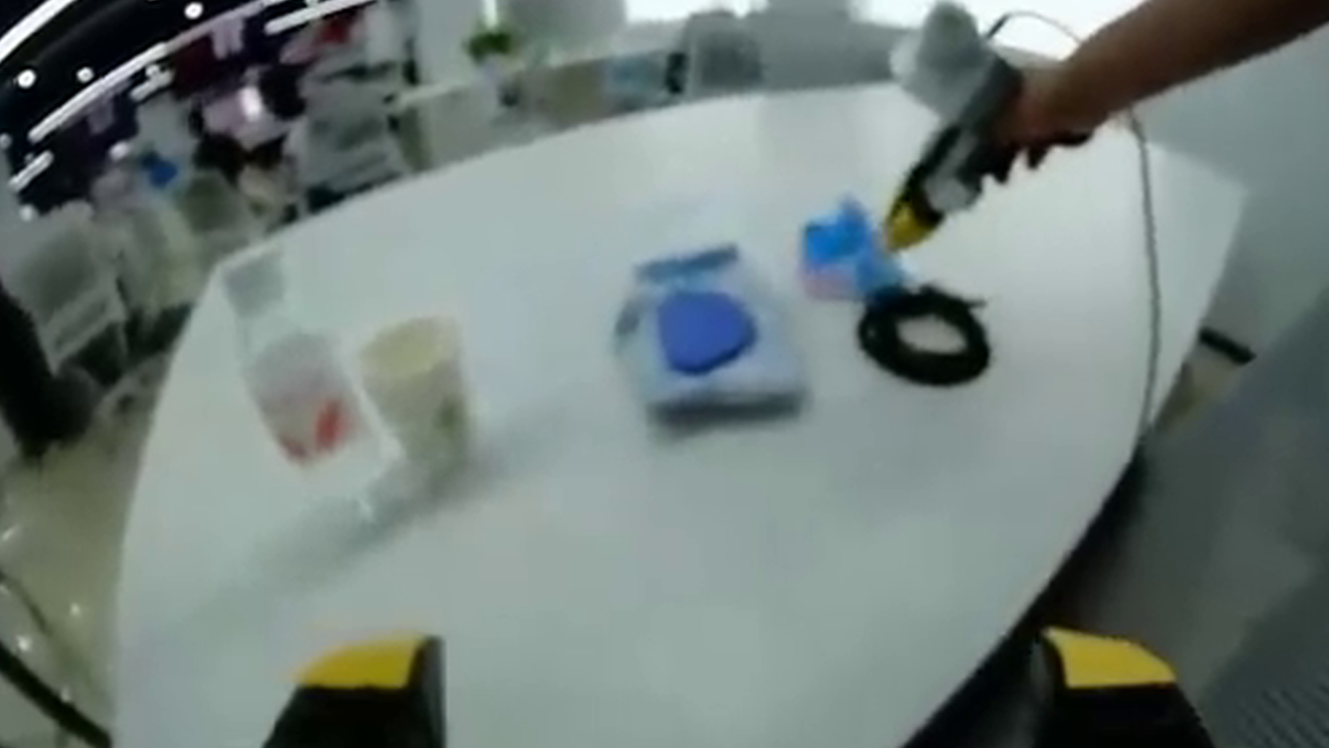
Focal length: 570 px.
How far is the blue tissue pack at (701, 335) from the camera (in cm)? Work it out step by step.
Actual size ≈ 12.4 cm
Endpoints: (619, 352), (780, 320)
Size in the image = √((780 − 619)² + (352 − 320)²) = 164 px
Depth = focal length × actual size ÷ size in the image = 570 × 12.4 ÷ 164 = 43.1 cm
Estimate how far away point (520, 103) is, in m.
2.696
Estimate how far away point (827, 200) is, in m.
0.686
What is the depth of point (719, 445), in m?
0.349
